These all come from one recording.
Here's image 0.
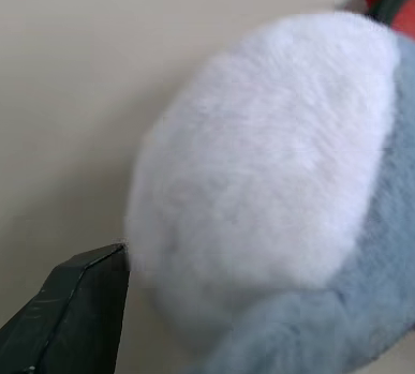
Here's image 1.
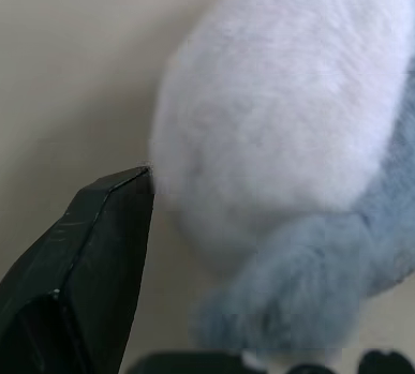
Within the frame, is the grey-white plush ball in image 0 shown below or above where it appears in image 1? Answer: below
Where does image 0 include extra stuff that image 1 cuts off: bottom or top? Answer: top
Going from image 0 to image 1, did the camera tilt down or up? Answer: down
